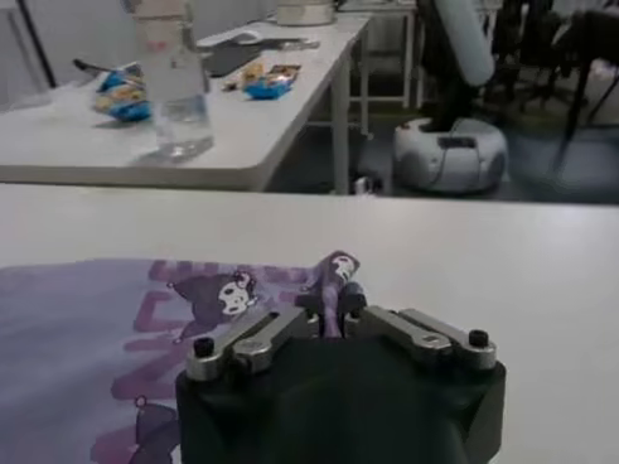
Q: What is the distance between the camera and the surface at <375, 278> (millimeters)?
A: 304 mm
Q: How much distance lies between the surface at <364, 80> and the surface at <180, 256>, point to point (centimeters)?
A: 267.1 cm
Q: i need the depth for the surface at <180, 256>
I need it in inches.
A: 13.7 in
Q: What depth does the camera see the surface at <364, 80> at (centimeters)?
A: 276.6 cm
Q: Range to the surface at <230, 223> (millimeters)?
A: 386 mm
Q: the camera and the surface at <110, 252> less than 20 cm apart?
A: no
